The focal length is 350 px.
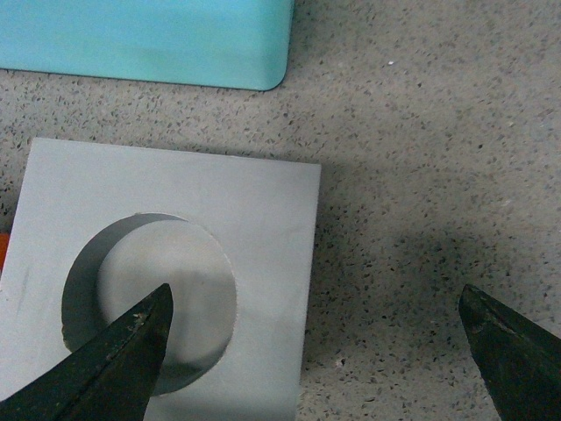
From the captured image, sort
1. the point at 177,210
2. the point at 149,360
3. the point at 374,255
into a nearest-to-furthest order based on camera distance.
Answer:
the point at 149,360 < the point at 177,210 < the point at 374,255

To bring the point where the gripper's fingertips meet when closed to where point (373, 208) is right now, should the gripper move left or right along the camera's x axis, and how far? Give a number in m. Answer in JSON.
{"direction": "right", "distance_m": 0.039}

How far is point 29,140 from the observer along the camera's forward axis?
191 millimetres

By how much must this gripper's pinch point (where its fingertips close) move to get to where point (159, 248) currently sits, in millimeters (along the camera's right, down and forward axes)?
(-46, -12, 11)

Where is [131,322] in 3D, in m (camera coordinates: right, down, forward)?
(-0.034, 0.025, 0.080)

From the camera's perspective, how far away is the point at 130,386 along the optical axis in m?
0.076

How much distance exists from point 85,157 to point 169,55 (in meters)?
0.073

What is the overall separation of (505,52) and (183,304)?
0.206 meters

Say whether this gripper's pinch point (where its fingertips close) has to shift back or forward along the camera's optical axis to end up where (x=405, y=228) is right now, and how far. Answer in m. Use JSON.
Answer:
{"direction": "forward", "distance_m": 0.075}

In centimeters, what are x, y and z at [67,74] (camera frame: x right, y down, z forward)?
(-12.1, -7.9, 19.6)

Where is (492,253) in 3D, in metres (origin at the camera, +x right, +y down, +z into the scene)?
(0.104, 0.019, 0.171)

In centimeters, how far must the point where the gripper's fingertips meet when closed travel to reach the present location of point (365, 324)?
8.2

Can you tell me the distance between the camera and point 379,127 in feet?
0.602

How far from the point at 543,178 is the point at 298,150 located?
125 millimetres

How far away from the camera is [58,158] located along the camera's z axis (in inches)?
4.26

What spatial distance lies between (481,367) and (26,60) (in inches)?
9.31

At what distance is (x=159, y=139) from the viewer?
0.188 meters

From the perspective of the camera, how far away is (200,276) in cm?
10.8

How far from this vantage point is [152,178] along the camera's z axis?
0.348 feet

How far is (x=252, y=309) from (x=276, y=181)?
3.7 cm

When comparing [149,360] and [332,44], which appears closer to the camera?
[149,360]

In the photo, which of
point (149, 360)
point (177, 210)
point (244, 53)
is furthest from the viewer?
point (244, 53)

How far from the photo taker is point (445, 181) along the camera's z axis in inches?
6.99

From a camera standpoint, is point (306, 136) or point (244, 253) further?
point (306, 136)

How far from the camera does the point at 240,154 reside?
18.5 centimetres

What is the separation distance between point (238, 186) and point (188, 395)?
2.37 inches

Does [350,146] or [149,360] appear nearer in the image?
[149,360]
